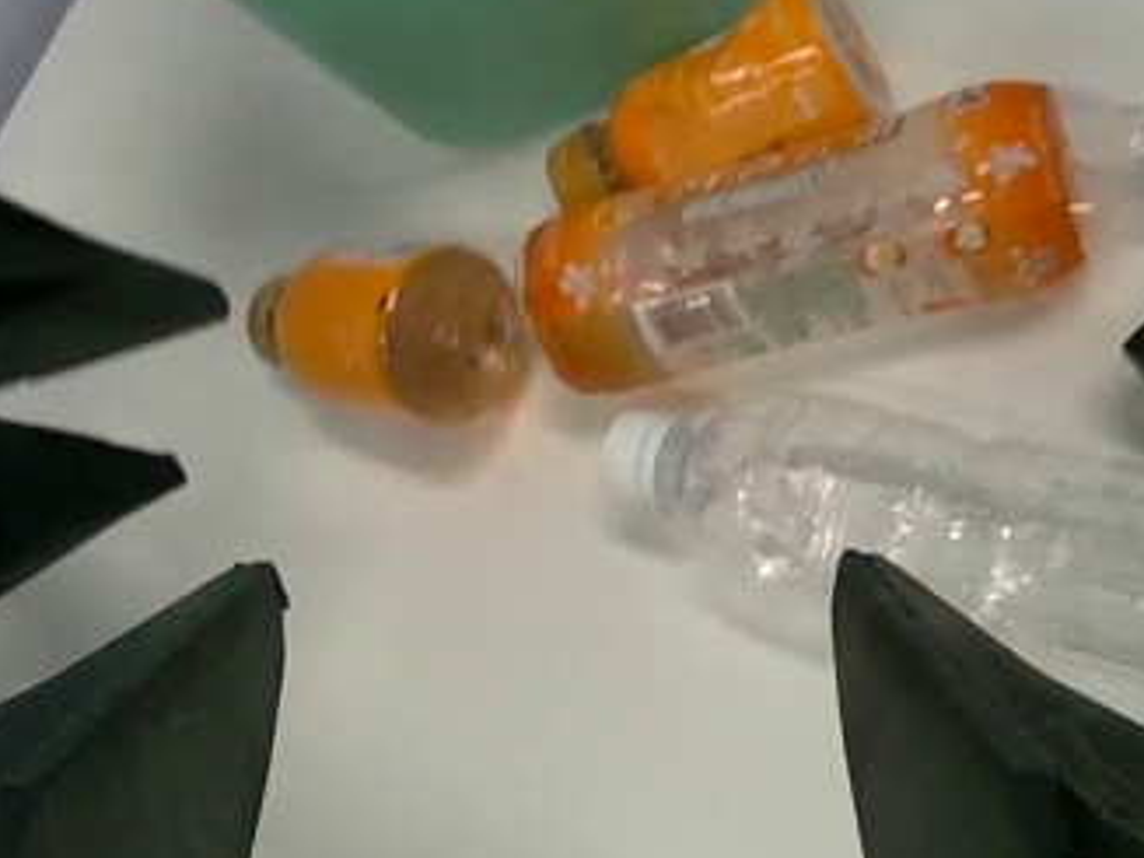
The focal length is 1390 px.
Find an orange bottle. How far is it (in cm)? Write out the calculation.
Position in the image: (414, 330)
Edge pixels: (390, 253), (390, 407)
Apparent size = 407 - 253 = 154 px
True size ≈ 5.3 cm
Depth = focal length · true size / apparent size = 1390 · 5.3 / 154 = 47.8 cm
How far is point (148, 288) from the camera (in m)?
0.399
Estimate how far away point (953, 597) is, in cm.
40.4
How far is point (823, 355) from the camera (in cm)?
46.2
